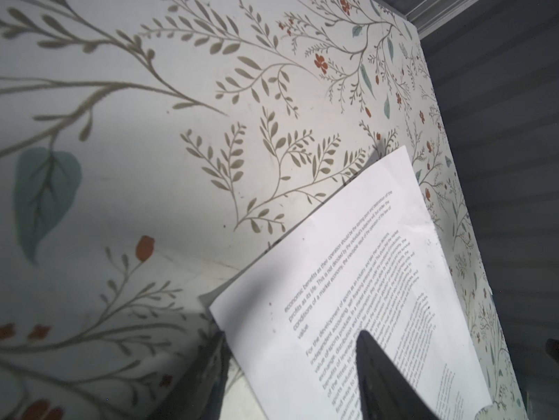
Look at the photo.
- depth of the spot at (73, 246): 0.077 m
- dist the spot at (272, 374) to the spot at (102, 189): 0.102 m
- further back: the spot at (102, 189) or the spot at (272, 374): The spot at (272, 374)
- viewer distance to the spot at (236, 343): 0.103 m
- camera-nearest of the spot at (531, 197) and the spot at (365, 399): The spot at (365, 399)
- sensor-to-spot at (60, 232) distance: 0.076 m
